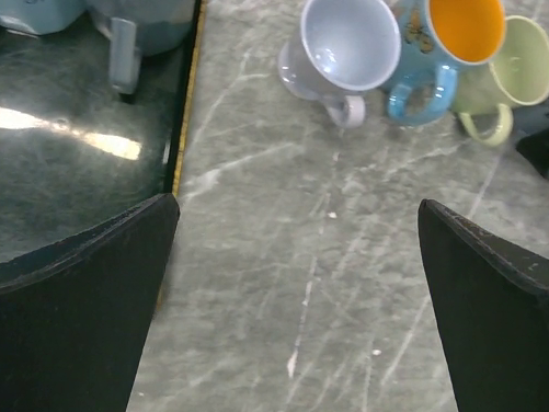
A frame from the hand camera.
Would it be wrong to say the part of the dark tray at pixel (53, 166) is in the right half of the picture?
=> yes
Does a leftward nudge carry the dark tray at pixel (53, 166) toward the centre or away from the centre of the image?
=> away from the centre
If things can only be pushed leftward in the camera's view, which of the lavender-white mug at pixel (347, 34) or the green mug at pixel (523, 59) should be pushed to widen the gap between them?
=> the lavender-white mug
Trading the positions of the green mug at pixel (523, 59) and the lavender-white mug at pixel (347, 34), which of them, the lavender-white mug at pixel (347, 34) or the green mug at pixel (523, 59), moves to the left?
=> the green mug
